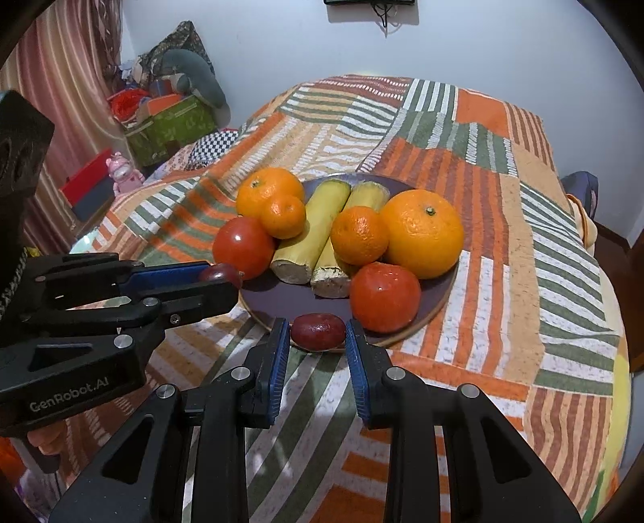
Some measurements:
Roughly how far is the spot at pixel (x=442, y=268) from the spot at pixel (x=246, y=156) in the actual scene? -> 29.4 centimeters
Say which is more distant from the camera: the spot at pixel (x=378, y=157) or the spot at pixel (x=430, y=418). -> the spot at pixel (x=378, y=157)
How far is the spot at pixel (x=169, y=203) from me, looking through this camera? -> 30.3 centimeters
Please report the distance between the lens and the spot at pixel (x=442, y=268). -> 15.5 centimeters
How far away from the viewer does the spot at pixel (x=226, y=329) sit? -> 18.1 centimeters
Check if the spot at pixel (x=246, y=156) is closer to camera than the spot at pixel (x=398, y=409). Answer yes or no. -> no
